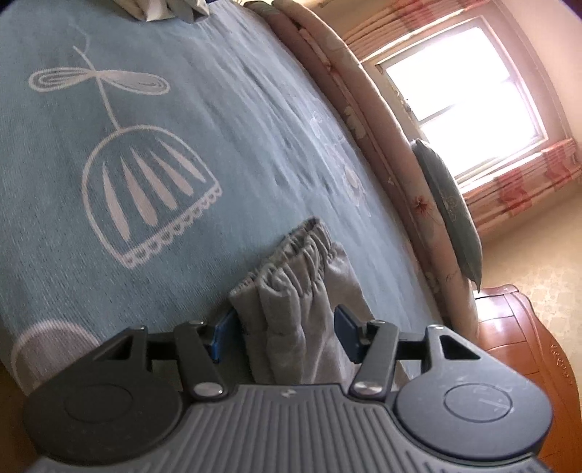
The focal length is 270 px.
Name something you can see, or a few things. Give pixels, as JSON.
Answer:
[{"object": "bunched cuff", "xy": [291, 261]}]

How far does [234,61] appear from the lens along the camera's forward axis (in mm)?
315

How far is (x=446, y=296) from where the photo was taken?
1013 millimetres

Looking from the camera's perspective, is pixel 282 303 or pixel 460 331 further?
pixel 460 331

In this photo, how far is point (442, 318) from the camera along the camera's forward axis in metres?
1.065

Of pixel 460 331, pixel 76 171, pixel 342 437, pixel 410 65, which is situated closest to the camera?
pixel 342 437

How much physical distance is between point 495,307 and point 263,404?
2017 mm

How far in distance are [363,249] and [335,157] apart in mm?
208

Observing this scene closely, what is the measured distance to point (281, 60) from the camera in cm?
56.6

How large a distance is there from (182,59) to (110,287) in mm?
234

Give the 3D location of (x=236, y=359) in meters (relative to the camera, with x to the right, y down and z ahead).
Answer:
(-0.028, 0.062, 0.137)

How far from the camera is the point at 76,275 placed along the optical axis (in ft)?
0.289

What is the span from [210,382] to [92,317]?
0.065m

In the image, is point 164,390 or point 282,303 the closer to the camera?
point 164,390

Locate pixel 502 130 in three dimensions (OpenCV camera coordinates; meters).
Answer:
(2.120, -1.143, 1.873)

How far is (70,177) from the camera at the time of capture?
9.7cm

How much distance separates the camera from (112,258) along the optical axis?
10.7cm

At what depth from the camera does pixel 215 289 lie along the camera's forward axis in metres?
0.152
